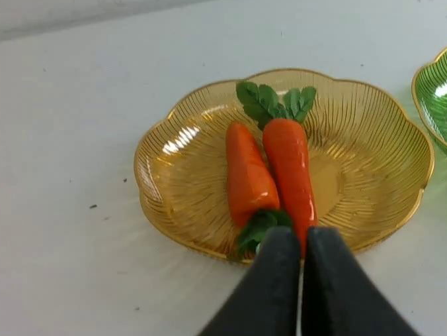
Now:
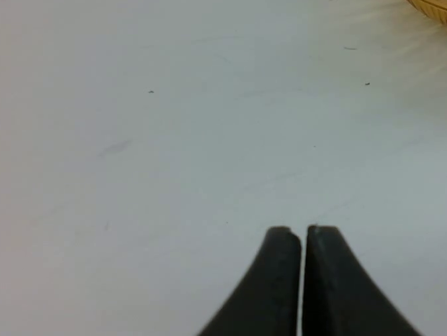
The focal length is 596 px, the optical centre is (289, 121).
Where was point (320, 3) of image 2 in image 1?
[93, 224]
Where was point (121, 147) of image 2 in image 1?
out of view
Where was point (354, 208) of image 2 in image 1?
out of view
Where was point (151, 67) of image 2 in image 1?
out of view
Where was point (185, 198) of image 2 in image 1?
out of view
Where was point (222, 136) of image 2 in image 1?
out of view
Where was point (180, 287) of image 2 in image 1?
out of view
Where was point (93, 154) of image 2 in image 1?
out of view
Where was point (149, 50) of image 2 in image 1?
out of view
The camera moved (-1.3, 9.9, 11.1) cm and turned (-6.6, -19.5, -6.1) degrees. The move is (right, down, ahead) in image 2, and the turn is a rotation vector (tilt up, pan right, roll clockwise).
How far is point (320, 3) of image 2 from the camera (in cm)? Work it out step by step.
Match in image 1: (93, 224)
Lens distortion: small
With the camera's turn undone = (93, 224) rotated by (6.6, 19.5, 6.1) degrees = (298, 141)
Disparity in y = 141 - 3 = 138 px
Pixels from centre = 141 - 121 = 20 px
Depth = (focal length · move down - pixels from centre · move ahead) / disparity = (596 · 9.9 - 20 · 11.1) / 138 = (5900.4 - 222) / 138 = 5678.4 / 138 = 41.1 cm
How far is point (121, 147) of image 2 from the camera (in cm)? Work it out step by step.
Match in image 1: out of view, so can't triangulate
Depth ≈ 33.8 cm
